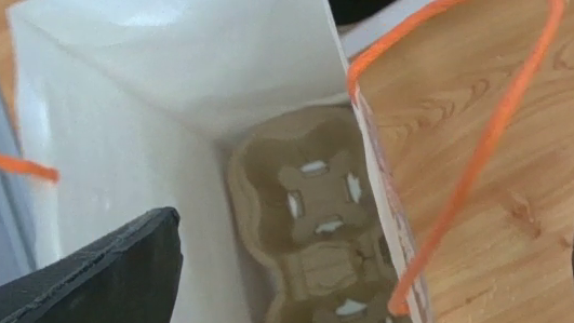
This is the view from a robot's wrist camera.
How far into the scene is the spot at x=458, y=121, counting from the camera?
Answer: Around 49.5 centimeters.
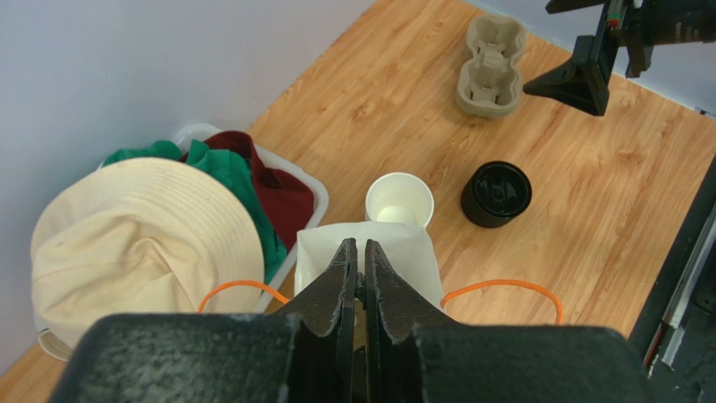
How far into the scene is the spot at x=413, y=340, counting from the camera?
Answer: Around 3.3 centimeters.
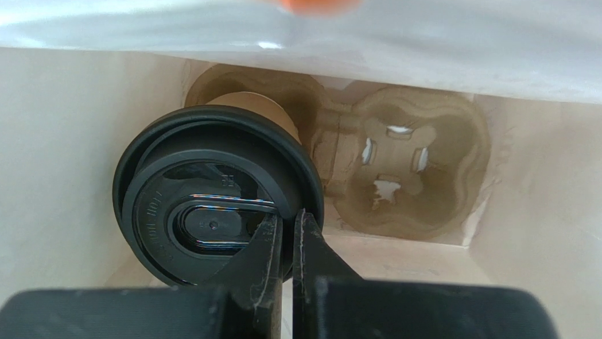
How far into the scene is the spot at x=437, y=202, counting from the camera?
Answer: Around 28.3 centimeters.
